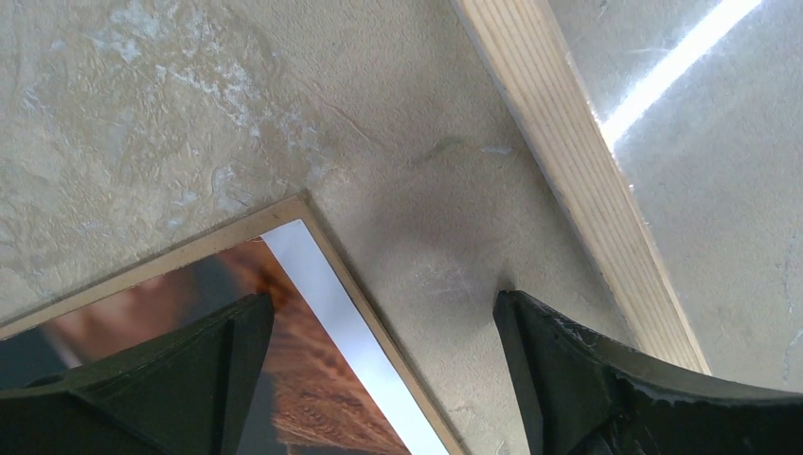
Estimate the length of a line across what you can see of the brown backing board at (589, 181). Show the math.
Physical span ≈ 2.0 cm
Opposite edges: (558, 199), (616, 167)
Span in the image = √((616 − 558)² + (199 − 167)²) = 66 px
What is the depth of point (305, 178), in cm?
13.3
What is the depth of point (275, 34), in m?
0.113
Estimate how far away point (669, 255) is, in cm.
14.0
